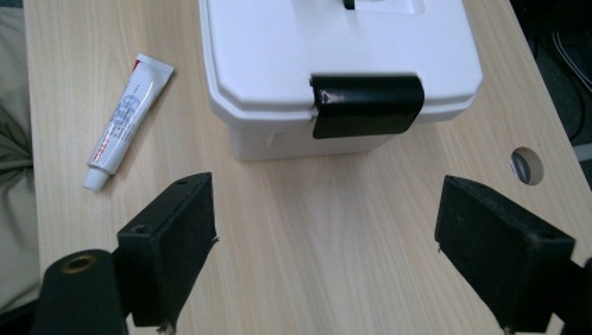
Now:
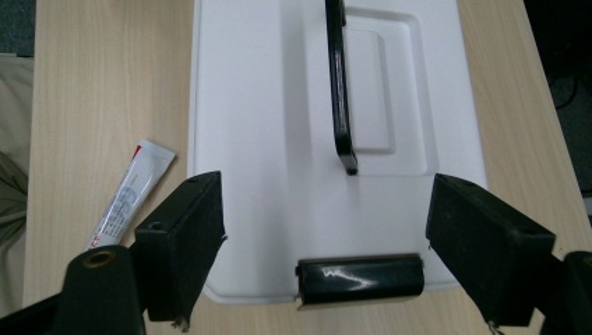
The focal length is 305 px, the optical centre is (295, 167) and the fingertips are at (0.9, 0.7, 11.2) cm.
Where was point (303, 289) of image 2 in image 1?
[318, 102]
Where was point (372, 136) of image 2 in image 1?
out of view
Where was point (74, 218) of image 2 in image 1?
[80, 130]
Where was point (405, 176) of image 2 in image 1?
[400, 14]
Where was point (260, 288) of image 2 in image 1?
[279, 96]
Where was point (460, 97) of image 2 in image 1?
out of view
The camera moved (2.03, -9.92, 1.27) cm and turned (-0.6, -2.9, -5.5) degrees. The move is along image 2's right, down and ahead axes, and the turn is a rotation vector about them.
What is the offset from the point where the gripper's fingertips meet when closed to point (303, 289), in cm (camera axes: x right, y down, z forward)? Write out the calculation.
Same point in image 1: (318, 102)
Lens distortion: small
With the camera's turn undone = (318, 102) rotated by (0.6, 2.9, 5.5) degrees = (340, 102)
Parallax in y = 102 - 289 = -187 px
Pixels from centre = 102 - 167 = -65 px
Depth = (focal length * move down - pixels from centre * move ahead) / parallax = (305 * (-9.92) - (-65) * 1.27) / (-187) = (-3025.6 - (-82.55)) / (-187) = -2943.05 / (-187) = 15.7 cm
Right of the camera = (x - centre x) * depth / focal length = (303 - 295) * 15.7 / 305 = 0.4 cm
Down from the camera = (y - centre y) * depth / focal length = (289 - 167) * 15.7 / 305 = 6.3 cm
Offset = (right, down, depth) - fingertips = (0.4, 6.3, 15.7) - (0.9, 0.7, 11.2) = (-0.5, 5.6, 4.5) cm
If I closed now, would that point be between the fingertips? no
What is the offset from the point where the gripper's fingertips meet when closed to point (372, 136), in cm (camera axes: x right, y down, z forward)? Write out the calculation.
Same point in image 1: out of view, so can't triangulate
Estimated depth ≈ 18.0 cm
Right of the camera = (x - centre x) * depth / focal length = (372 - 295) * 18.0 / 305 = 4.5 cm
Down from the camera = (y - centre y) * depth / focal length = (136 - 167) * 18.0 / 305 = -1.8 cm
Offset = (right, down, depth) - fingertips = (4.5, -1.8, 18.0) - (0.9, 0.7, 11.2) = (3.6, -2.5, 6.8) cm
If I closed now, would that point be between the fingertips? no
